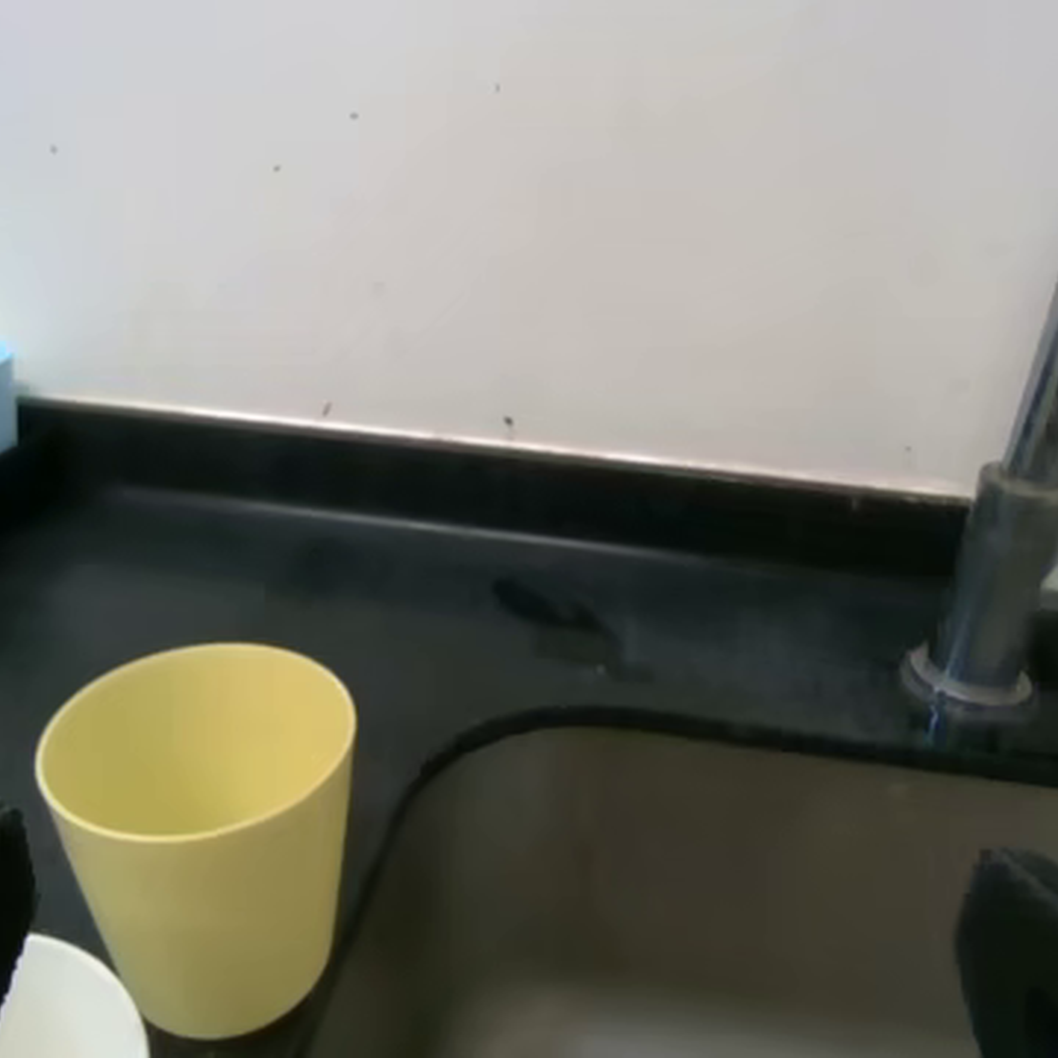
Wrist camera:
Can I get the width of the yellow cup @ (195, 750), in mm? Format: JSON Answer: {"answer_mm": 66}
From the camera, how far is the yellow cup @ (195, 750), in mm? Format: JSON Answer: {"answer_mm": 275}
How long is the yellow cup @ (195, 750), measured along its longest visible side, in mm? Format: JSON Answer: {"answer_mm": 101}
distance from camera to the slightly white cup @ (66, 1018), in mm? Format: JSON Answer: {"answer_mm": 252}
